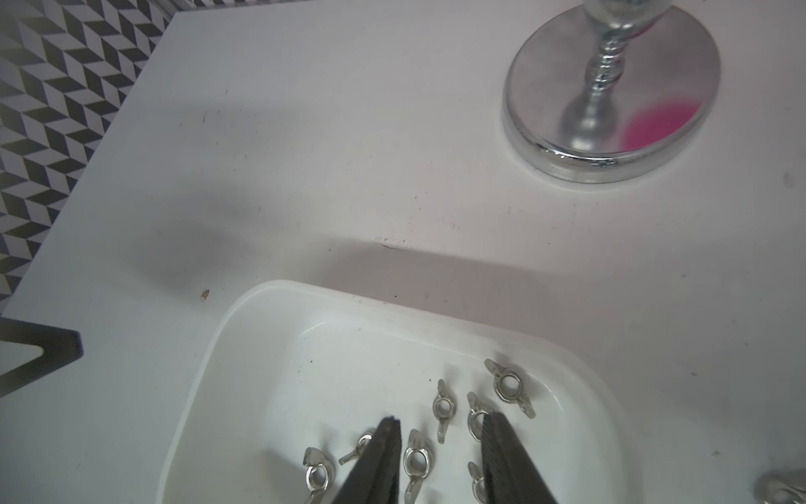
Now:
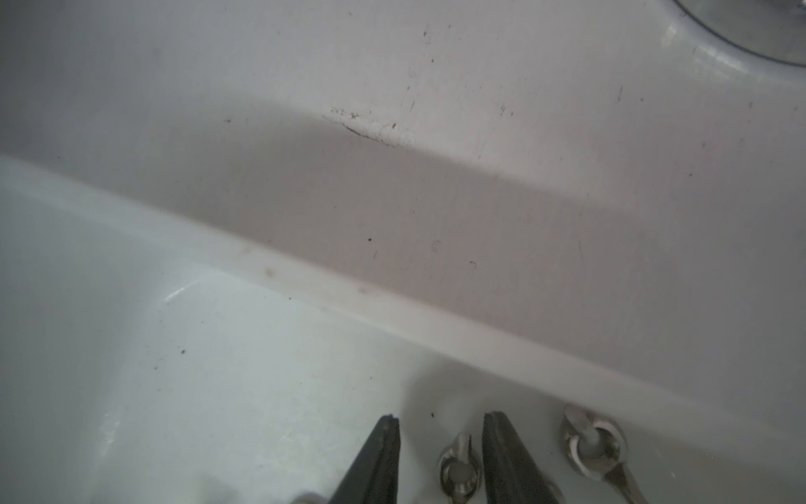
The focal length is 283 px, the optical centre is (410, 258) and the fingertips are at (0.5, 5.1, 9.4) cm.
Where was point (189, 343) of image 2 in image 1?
[313, 357]
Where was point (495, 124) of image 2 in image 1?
[451, 233]
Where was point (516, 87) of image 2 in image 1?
[459, 215]
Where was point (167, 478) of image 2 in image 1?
[303, 425]
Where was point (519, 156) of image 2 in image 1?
[464, 246]
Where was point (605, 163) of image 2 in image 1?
[505, 243]
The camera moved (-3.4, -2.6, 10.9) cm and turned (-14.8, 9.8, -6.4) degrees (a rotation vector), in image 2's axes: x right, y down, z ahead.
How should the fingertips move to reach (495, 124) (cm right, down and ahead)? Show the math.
Same point in image 1: (451, 233)
Lens distortion: small
Without the rotation = (451, 233) rotated by (14.8, -9.8, 6.4) degrees = (410, 159)
Disparity in x = 410 - 495 = -85 px
Pixels from centre = 410 - 410 = 0 px
Depth = (focal length * move right - pixels from centre * move ahead) / disparity = (283 * (-3.4) - 0 * 10.9) / (-85) = (-962.2 - 0) / (-85) = -962.2 / (-85) = 11.3 cm
Right of the camera ~ 3.4 cm
Down from the camera ~ -5.0 cm
From the fingertips = (right, down, depth) - fingertips = (3.4, -5.0, 11.3) - (0.5, 5.1, 9.4) = (2.9, -10.1, 1.9) cm
Is that point where the fingertips would close? no
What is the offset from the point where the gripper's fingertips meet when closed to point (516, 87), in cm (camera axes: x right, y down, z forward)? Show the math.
Same point in image 1: (459, 215)
Lens distortion: small
Without the rotation = (459, 215) rotated by (14.8, -9.8, 6.4) degrees = (421, 140)
Disparity in x = 421 - 516 = -95 px
Pixels from centre = 421 - 410 = 11 px
Depth = (focal length * move right - pixels from centre * move ahead) / disparity = (283 * (-3.4) - 11 * 10.9) / (-95) = (-962.2 - 119.9) / (-95) = -1082.1 / (-95) = 11.4 cm
Right of the camera ~ 4.3 cm
Down from the camera ~ -6.5 cm
From the fingertips = (right, down, depth) - fingertips = (4.3, -6.5, 11.4) - (0.5, 5.1, 9.4) = (3.8, -11.6, 2.0) cm
Is that point where the fingertips would close? no
